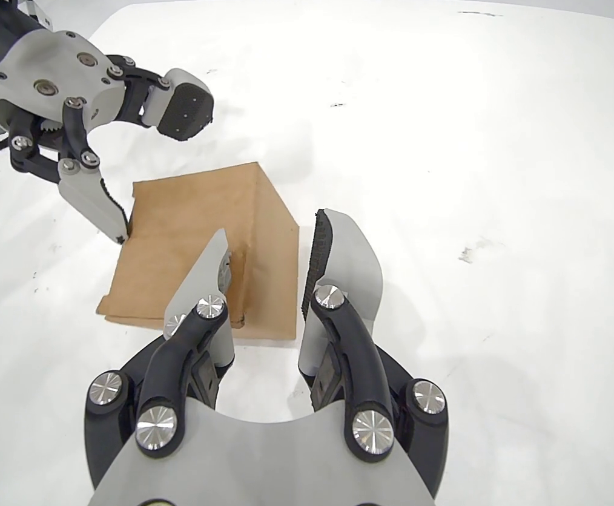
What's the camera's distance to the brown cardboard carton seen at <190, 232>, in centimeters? About 13.1 cm from the camera.
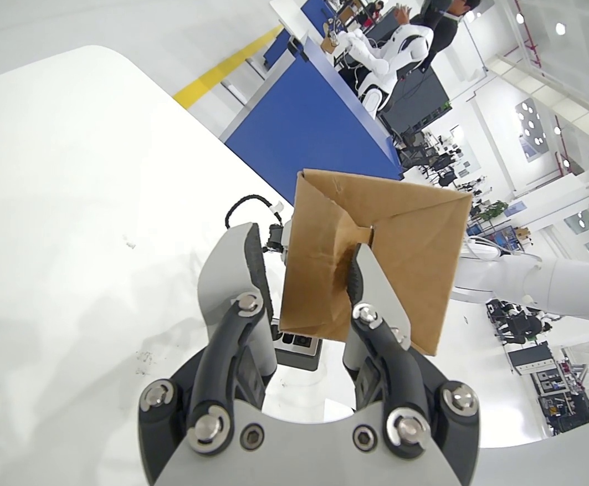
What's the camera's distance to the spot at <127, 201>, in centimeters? About 34.3 cm from the camera.
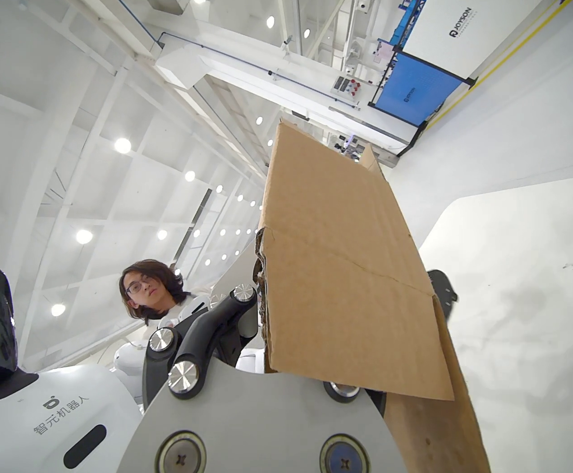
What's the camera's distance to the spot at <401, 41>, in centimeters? About 258.8 cm from the camera.
